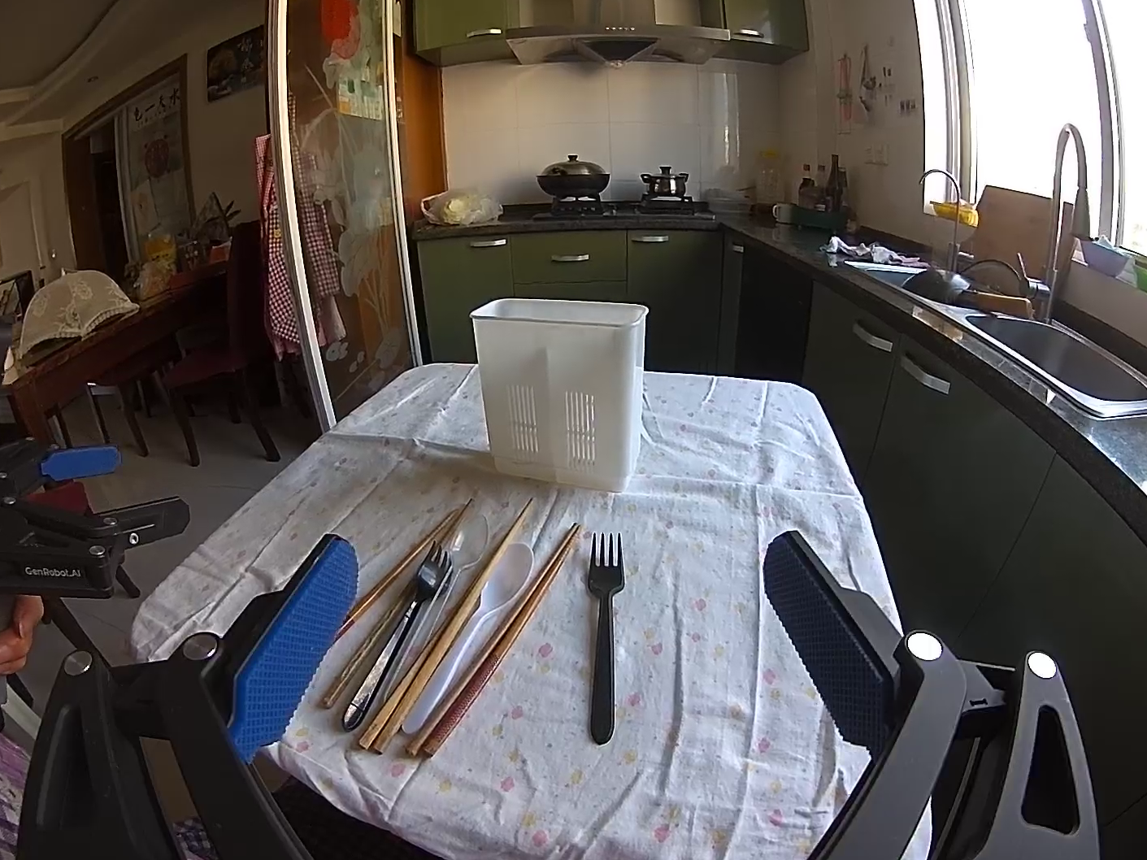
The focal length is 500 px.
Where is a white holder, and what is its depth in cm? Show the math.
Position in the image: (563, 395)
Edge pixels: (550, 481), (559, 300)
Span in the image = sqrt((559 - 550)**2 + (481 - 300)**2) = 181 px
Real span ~ 16.5 cm
Depth = focal length * real span / span in the image = 500 * 16.5 / 181 = 45.6 cm
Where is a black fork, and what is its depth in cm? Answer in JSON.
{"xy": [603, 640], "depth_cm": 29.6}
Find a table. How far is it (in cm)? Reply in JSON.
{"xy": [721, 802], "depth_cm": 18.6}
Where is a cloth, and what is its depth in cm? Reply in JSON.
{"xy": [721, 598], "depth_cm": 32.1}
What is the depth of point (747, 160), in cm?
220.6
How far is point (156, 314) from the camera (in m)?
1.547
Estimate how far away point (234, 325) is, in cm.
161.7
